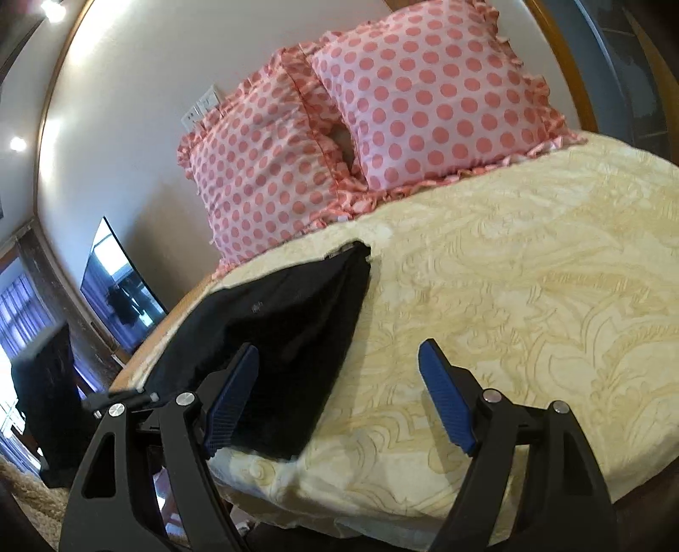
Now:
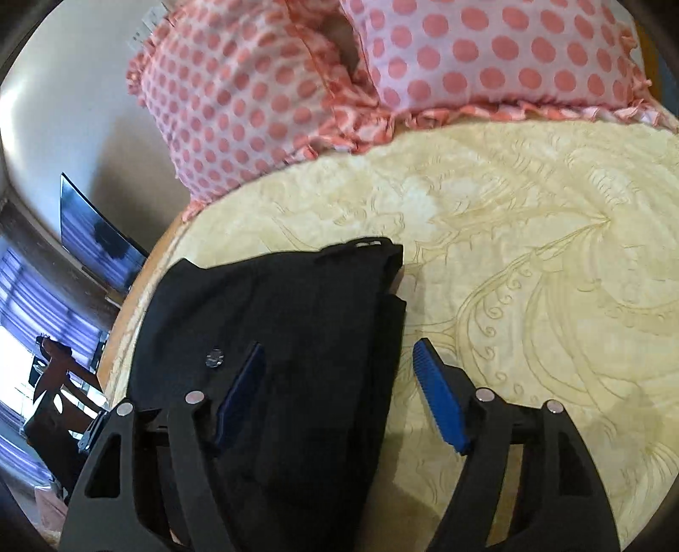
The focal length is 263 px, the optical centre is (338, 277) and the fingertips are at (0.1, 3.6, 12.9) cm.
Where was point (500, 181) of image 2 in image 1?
[433, 214]
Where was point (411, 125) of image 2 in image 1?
[387, 199]
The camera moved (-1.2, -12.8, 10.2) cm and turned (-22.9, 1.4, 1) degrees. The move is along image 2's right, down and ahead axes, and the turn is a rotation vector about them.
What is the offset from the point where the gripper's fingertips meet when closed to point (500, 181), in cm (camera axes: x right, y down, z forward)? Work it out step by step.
Match in image 1: (433, 214)
Lens distortion: too large to triangulate
Depth ≈ 16.2 cm
Right of the camera ≈ 12.2 cm
Down from the camera ≈ -7.3 cm
From the fingertips = (right, down, depth) - fingertips = (12.2, -7.3, 16.2) - (0.1, 3.6, 12.9) = (12.1, -10.9, 3.3) cm
Between the fingers? no
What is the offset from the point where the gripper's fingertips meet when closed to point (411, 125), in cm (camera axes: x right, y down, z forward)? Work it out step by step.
Match in image 1: (387, 199)
Lens distortion: too large to triangulate
Depth ≈ 25.8 cm
Right of the camera ≈ 8.3 cm
Down from the camera ≈ -17.4 cm
From the fingertips = (right, down, depth) - fingertips = (8.3, -17.4, 25.8) - (0.1, 3.6, 12.9) = (8.2, -21.0, 12.9) cm
Between the fingers? no
